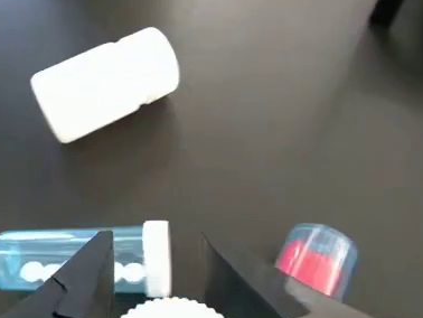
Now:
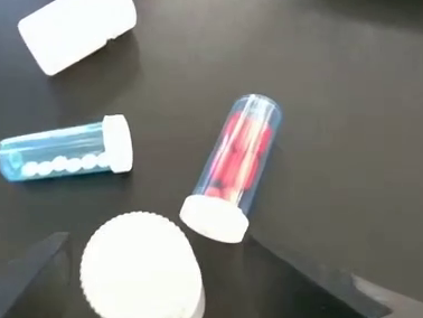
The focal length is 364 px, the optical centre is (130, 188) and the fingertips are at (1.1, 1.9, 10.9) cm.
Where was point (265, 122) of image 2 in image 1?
[338, 262]
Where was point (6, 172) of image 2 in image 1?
out of view
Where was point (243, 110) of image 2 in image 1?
[306, 242]
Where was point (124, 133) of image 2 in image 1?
[163, 242]
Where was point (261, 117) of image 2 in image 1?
[331, 254]
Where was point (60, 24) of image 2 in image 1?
[86, 84]
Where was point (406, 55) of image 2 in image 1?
out of view
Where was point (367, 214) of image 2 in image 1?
out of view
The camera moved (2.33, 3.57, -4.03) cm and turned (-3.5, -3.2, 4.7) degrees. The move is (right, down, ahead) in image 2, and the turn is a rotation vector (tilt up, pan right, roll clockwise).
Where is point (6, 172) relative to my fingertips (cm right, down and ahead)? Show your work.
Match in image 1: out of view, so can't triangulate
Depth by eye ≈ 17.9 cm
Right of the camera = (x - centre x) · depth / focal length = (6 - 130) · 17.9 / 364 = -6.1 cm
Down from the camera = (y - centre y) · depth / focal length = (172 - 188) · 17.9 / 364 = -0.8 cm
From the fingertips = (right, down, depth) - fingertips = (-6.1, -0.8, 17.9) - (1.1, 1.9, 10.9) = (-7.2, -2.7, 7.0) cm
Between the fingers? no
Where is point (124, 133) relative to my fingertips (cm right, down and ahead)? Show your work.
Match in image 1: (163, 242)
Lens distortion: small
Corrected for the turn = (163, 242) rotated by (3.5, 3.2, -4.7) degrees = (187, 216)
Shift in y = 216 - 133 = 83 px
Pixels from centre = 216 - 188 = 28 px
Depth = (focal length · move down - pixels from centre · move ahead) / shift = (364 · 3.57 - 28 · (-4.03)) / 83 = (1299.48 - (-112.84)) / 83 = 1412.32 / 83 = 17.0 cm
Right of the camera = (x - centre x) · depth / focal length = (124 - 130) · 17.0 / 364 = -0.3 cm
Down from the camera = (y - centre y) · depth / focal length = (133 - 188) · 17.0 / 364 = -2.6 cm
From the fingertips = (right, down, depth) - fingertips = (-0.3, -2.6, 17.0) - (1.1, 1.9, 10.9) = (-1.4, -4.5, 6.1) cm
Between the fingers? no
